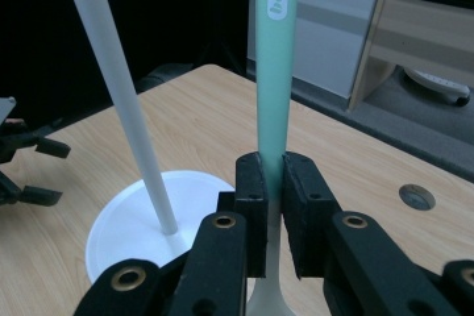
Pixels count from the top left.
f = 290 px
<question>If x-coordinates increased from the right edge toward the left edge, would the handle have a higher x-coordinate than the dark round grommet?</question>
<answer>Yes</answer>
<question>Would taping a card over the right half of the image leave the dark round grommet mostly uncovered?</question>
<answer>No</answer>
<question>Ranked by vertical place in the image, with rank 1 nearest the top edge, which of the handle or the dark round grommet has the higher-numbered rank?</question>
<answer>The dark round grommet</answer>
